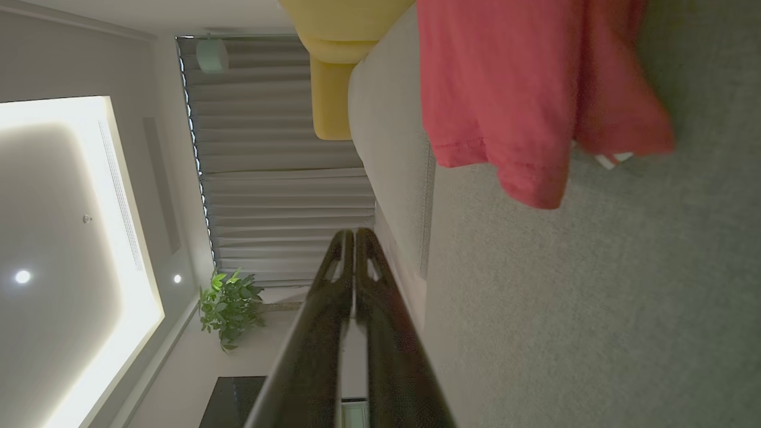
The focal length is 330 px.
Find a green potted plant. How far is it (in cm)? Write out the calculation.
Location: (230, 301)
Edges: (202, 330), (255, 286)
Size in the image = √((255 − 202)² + (330 − 286)²) = 69 px
Physical size ≈ 71.4 cm
Depth = focal length × physical size / size in the image = 330 × 71.4 / 69 = 341.5 cm
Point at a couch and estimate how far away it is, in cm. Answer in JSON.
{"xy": [602, 308], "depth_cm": 14.1}
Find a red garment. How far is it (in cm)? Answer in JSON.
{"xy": [530, 9], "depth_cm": 12.1}
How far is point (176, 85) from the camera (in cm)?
338.6
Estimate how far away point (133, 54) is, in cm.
300.3
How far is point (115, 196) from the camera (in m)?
2.98
